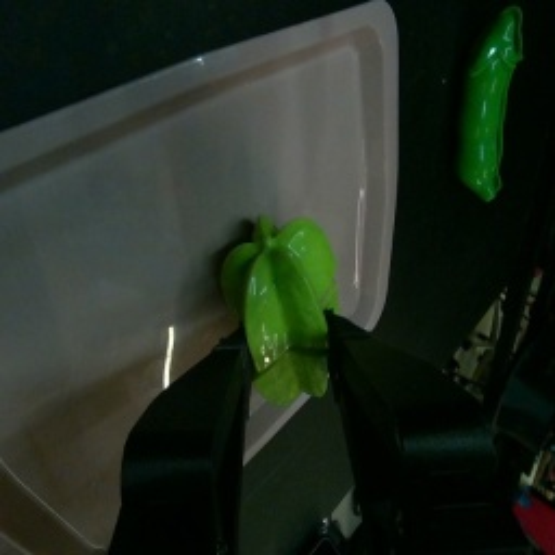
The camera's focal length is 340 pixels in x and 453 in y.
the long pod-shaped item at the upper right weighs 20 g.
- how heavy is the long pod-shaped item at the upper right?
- 20 g
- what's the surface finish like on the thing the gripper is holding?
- smooth and shiny with ridges
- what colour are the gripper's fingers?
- the gripper's fingers are black.
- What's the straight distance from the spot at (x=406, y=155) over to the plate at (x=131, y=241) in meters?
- around 0.161 m
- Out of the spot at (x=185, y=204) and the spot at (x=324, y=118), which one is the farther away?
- the spot at (x=324, y=118)
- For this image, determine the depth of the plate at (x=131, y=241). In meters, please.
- around 0.116 m
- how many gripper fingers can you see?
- there are two gripper fingers.
